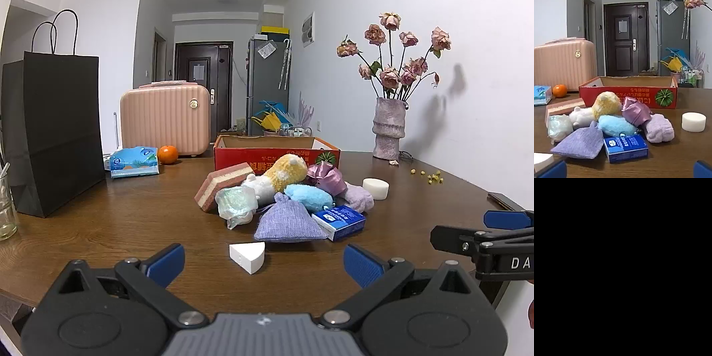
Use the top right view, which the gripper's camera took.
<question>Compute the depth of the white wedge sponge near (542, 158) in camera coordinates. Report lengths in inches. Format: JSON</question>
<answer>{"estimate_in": 13}</answer>
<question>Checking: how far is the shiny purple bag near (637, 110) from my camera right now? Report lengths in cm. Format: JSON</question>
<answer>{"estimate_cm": 41}</answer>
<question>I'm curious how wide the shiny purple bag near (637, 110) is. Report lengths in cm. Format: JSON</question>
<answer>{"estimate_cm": 6}</answer>
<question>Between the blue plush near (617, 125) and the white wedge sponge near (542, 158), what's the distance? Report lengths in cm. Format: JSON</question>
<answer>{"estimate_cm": 16}</answer>
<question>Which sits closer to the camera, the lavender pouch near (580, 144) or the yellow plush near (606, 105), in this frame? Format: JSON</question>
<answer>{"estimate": "lavender pouch"}</answer>
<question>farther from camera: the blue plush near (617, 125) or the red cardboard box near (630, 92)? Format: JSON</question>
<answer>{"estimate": "red cardboard box"}</answer>
